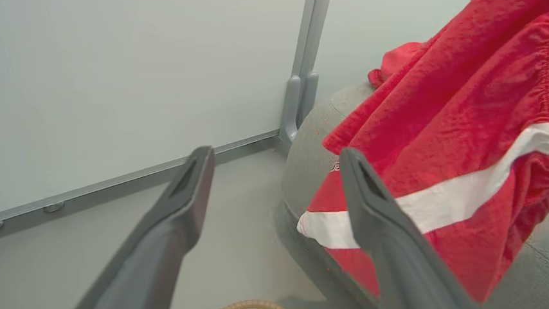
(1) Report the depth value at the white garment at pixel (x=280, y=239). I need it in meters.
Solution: not in this picture
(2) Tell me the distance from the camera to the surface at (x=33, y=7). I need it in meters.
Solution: about 0.396 m
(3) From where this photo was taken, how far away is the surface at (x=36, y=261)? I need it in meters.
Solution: about 0.549 m
